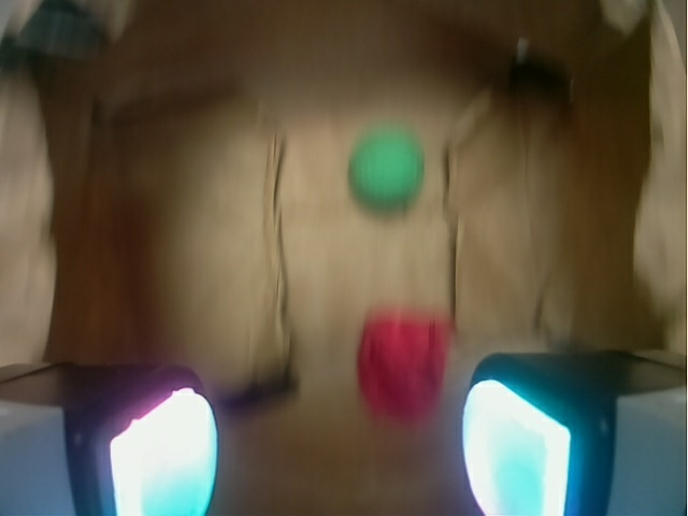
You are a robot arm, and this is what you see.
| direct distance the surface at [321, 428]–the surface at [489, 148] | 0.193 m |
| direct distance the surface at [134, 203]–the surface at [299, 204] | 0.092 m |
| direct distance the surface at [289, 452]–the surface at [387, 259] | 0.127 m |
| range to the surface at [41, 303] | 0.089 m |
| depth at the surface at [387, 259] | 0.209 m |
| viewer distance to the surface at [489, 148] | 0.207 m |
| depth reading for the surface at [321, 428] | 0.207 m |
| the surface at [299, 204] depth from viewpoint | 0.205 m |
